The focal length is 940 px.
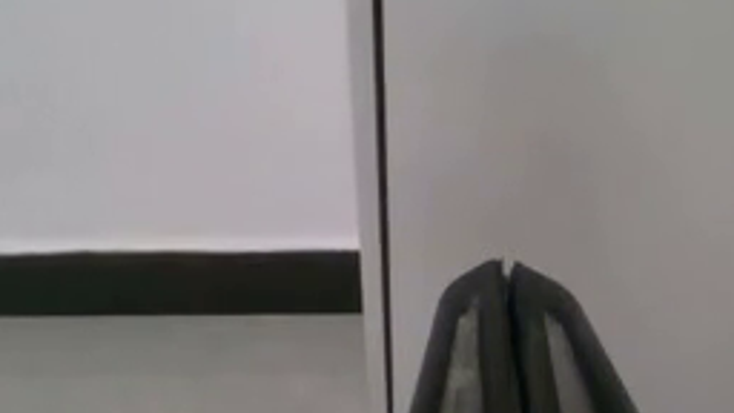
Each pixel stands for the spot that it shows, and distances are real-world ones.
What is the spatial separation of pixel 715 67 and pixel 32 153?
1.481 feet

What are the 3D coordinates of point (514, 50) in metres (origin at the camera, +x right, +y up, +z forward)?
(0.047, 0.048, 0.299)

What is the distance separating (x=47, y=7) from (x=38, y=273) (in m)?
0.20

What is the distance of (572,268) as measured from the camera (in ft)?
1.18

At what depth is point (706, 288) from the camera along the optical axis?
367mm

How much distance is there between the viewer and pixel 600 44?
29.7 centimetres

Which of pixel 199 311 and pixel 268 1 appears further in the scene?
pixel 199 311

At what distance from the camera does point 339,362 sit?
65.7 centimetres

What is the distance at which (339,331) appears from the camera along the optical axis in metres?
0.68

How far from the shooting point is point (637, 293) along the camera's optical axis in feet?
1.21

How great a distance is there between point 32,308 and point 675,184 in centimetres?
50.2

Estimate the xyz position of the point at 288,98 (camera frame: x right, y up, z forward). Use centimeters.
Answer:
(-4.8, 6.4, 58.6)

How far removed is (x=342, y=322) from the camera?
0.68 meters

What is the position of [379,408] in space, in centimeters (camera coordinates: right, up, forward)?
(0.5, -9.3, 41.7)

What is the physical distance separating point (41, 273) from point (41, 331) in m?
0.05

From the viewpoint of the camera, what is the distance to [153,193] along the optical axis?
63.3cm

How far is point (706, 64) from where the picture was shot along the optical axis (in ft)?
0.99

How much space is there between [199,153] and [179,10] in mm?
97

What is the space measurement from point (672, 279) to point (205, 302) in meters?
0.40
